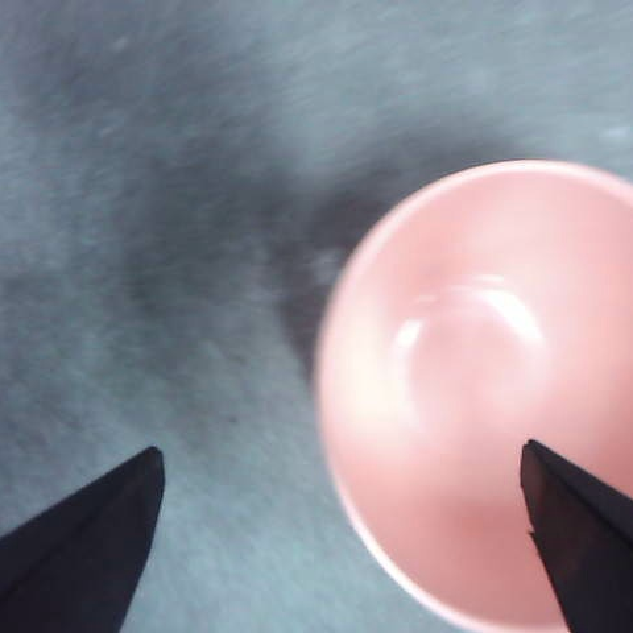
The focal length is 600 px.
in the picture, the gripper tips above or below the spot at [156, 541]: Above
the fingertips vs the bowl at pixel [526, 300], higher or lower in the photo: Lower
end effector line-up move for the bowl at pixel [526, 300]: Right by 6.1 centimetres; up by 0.5 centimetres
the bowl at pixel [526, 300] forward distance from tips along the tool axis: 8.9 centimetres
